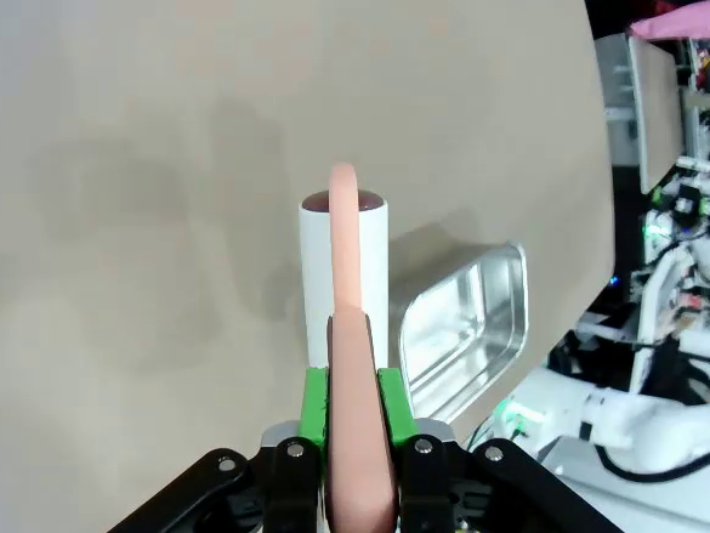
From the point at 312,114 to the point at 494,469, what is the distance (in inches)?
10.44

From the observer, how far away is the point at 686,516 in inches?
70.77

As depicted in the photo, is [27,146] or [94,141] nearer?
[27,146]

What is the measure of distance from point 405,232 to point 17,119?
30.6 cm

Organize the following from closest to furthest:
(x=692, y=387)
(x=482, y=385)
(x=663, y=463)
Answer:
(x=482, y=385)
(x=663, y=463)
(x=692, y=387)

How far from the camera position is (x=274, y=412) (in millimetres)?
312

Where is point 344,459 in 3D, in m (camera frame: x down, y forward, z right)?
(0.054, 0.116, -0.003)

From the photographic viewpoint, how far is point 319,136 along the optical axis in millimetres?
310

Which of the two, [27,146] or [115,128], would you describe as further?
[115,128]

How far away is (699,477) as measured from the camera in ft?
6.468

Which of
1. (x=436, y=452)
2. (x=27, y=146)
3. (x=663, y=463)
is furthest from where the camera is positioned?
(x=663, y=463)

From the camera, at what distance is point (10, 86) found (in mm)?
172

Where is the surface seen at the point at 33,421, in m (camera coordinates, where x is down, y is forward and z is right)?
(0.089, 0.197, -0.188)

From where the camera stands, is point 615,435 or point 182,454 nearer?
point 182,454

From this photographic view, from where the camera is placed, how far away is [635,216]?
4.650 feet

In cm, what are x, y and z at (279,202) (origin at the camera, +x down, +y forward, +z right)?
(-4.4, 29.5, -5.1)

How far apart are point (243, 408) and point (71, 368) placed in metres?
0.125

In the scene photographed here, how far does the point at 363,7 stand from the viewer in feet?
1.051

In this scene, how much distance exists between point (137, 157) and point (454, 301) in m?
0.322

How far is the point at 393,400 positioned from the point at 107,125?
0.210 meters

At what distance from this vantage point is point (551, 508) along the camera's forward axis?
0.294 feet

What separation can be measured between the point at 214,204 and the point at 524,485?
23.2cm

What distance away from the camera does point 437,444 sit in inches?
4.55
